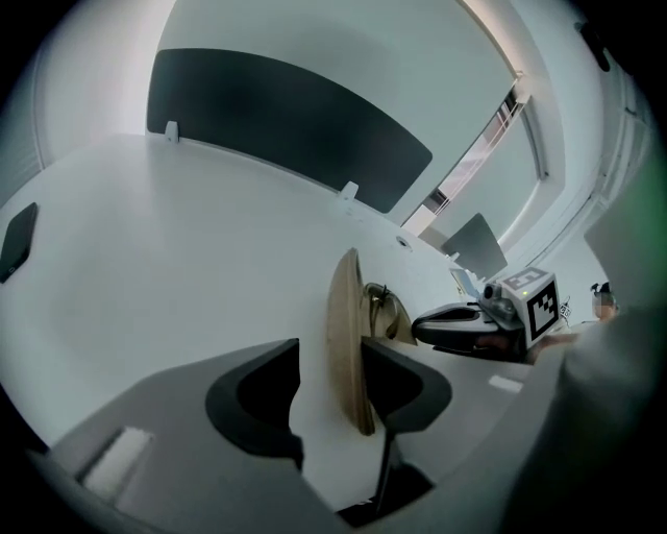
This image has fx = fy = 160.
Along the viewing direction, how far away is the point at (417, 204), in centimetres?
68.0 centimetres

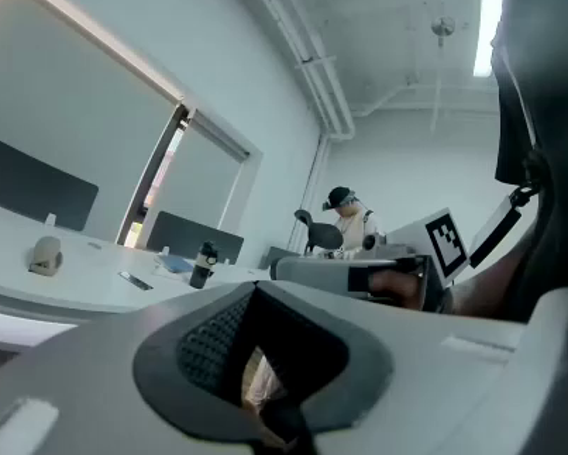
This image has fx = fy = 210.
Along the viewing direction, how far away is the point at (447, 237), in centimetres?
19.5 centimetres

